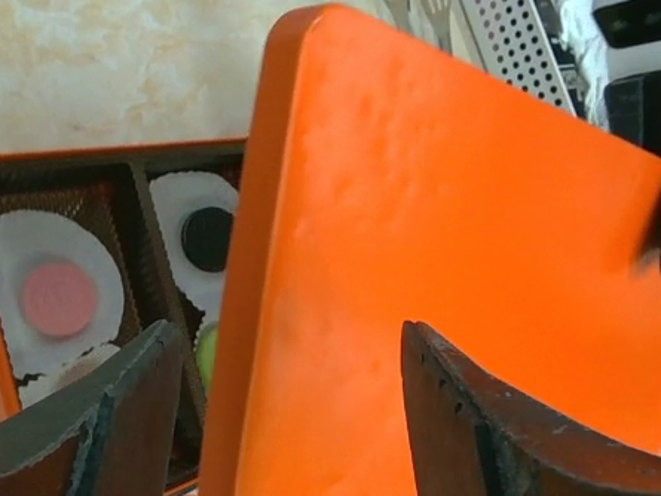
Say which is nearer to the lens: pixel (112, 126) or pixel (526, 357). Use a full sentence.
Looking at pixel (112, 126) and pixel (526, 357), what sits nearer the lens is pixel (526, 357).
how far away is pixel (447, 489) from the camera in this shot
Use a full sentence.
The range from the camera to pixel (447, 489) is 10.4cm.
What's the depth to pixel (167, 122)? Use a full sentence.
The camera depth at pixel (167, 122) is 46.4cm.
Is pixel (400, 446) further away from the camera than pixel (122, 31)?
No
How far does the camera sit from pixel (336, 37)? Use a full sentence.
The estimated depth of pixel (336, 37) from the camera is 17.2cm.
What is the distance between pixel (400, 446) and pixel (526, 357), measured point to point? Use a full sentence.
Taking depth into account, pixel (400, 446) and pixel (526, 357) are 8.1cm apart.
